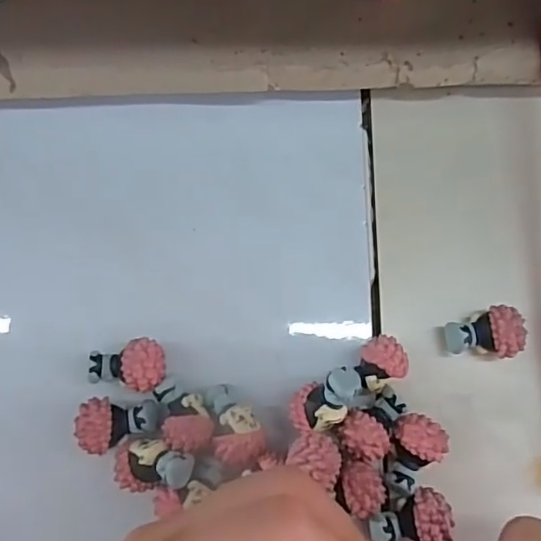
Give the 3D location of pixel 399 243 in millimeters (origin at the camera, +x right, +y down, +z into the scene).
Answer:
(55, -12, 240)

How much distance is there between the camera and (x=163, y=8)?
0.241 meters

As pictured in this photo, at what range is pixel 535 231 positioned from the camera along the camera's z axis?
242 mm

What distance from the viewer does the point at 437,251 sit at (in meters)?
0.238

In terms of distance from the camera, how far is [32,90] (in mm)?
242

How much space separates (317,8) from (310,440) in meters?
0.179

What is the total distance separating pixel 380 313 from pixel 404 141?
7.8 centimetres

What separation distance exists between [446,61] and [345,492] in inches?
6.95

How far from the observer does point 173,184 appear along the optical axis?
0.245m

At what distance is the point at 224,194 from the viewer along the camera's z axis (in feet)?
0.800

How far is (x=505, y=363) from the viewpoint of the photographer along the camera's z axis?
229 millimetres

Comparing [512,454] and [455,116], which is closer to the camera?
[512,454]

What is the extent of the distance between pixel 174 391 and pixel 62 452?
0.054 m

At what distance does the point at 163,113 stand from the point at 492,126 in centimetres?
14.6

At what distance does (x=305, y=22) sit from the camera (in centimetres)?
24.1

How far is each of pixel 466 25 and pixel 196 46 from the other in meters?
0.116

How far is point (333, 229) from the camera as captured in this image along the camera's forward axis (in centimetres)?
24.1

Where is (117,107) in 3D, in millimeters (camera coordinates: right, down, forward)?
(-67, -71, 246)

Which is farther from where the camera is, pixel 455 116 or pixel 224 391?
pixel 455 116

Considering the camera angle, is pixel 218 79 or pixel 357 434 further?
pixel 218 79

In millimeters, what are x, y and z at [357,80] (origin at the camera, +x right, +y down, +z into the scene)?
(38, -82, 239)
